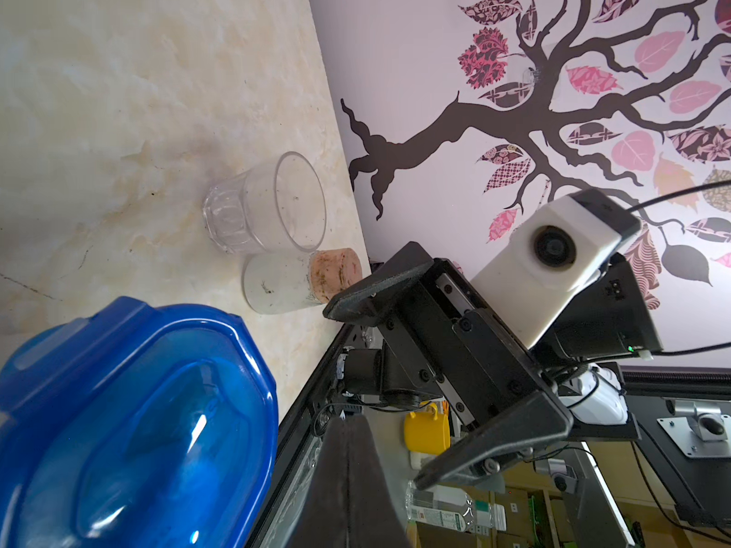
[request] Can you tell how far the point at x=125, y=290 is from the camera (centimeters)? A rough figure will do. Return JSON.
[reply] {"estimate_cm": 20}
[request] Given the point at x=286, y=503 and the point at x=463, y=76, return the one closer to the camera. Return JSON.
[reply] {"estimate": "point at x=286, y=503"}
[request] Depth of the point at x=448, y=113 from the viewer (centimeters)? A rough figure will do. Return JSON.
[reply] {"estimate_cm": 61}
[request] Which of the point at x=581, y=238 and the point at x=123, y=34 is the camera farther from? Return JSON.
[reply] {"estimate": "point at x=123, y=34"}
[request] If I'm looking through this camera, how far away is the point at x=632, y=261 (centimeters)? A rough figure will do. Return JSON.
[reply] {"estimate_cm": 63}
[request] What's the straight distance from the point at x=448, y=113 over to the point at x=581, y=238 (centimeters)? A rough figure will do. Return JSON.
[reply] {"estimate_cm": 55}
